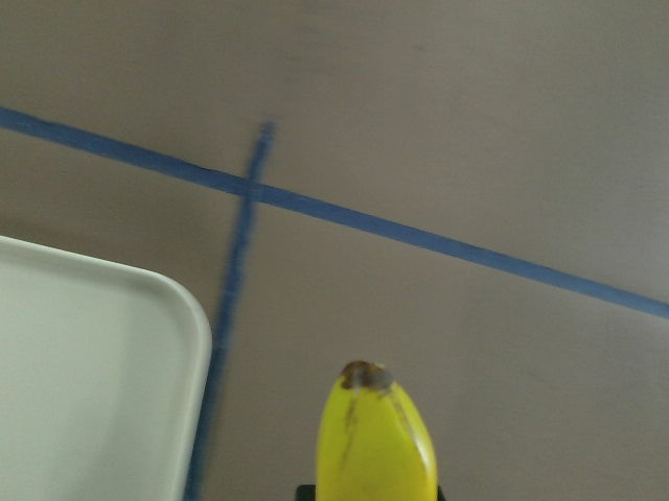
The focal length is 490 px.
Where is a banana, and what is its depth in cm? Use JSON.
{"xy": [374, 451], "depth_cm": 11.8}
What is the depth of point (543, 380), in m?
0.30
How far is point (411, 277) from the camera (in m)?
0.28
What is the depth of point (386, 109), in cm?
28.0
